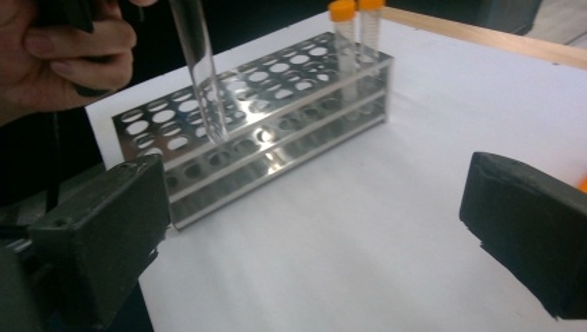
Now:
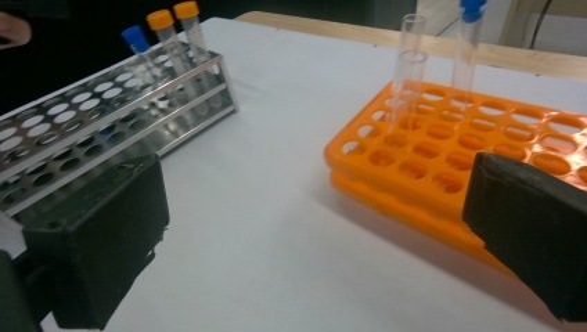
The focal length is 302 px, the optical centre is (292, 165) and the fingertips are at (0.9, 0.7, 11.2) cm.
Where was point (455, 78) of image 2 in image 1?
out of view
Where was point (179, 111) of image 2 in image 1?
[332, 116]
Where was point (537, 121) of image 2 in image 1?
out of view
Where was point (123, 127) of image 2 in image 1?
[278, 125]
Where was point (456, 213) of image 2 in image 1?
out of view
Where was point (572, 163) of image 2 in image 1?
out of view
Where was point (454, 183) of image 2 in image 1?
out of view
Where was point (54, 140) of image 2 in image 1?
[212, 133]
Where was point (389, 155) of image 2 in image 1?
out of view
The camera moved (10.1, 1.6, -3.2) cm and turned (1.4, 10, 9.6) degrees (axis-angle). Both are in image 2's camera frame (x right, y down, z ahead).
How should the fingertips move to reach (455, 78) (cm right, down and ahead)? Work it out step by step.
Match in image 1: out of view, so can't triangulate
Estimated depth ≈ 23.1 cm
Right of the camera = (x − centre x) × depth ÷ focal length = (455 − 292) × 23.1 ÷ 302 = 12.5 cm
Down from the camera = (y − centre y) × depth ÷ focal length = (78 − 165) × 23.1 ÷ 302 = -6.7 cm
From the fingertips = (right, down, depth) − fingertips = (12.5, -6.7, 23.1) − (0.9, 0.7, 11.2) = (11.6, -7.4, 11.9) cm
Between the fingers? no
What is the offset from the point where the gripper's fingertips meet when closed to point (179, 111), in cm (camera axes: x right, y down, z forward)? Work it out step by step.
Match in image 1: (332, 116)
Lens distortion: small
Without the rotation = (332, 116) rotated by (-1.4, -10, -9.6) degrees = (271, 122)
Disparity in x = 271 − 179 = 92 px
Pixels from centre = 271 − 292 = -21 px
Depth = (focal length × move right − pixels from centre × move ahead) ÷ disparity = (302 × 10.1 − (-21) × (-3.2)) ÷ 92 = (3050.2 − 67.2) ÷ 92 = 2983 ÷ 92 = 32.4 cm
Right of the camera ≈ -12.3 cm
Down from the camera ≈ -5.9 cm
From the fingertips = (right, down, depth) − fingertips = (-12.3, -5.9, 32.4) − (0.9, 0.7, 11.2) = (-13.2, -6.6, 21.2) cm
Between the fingers? no
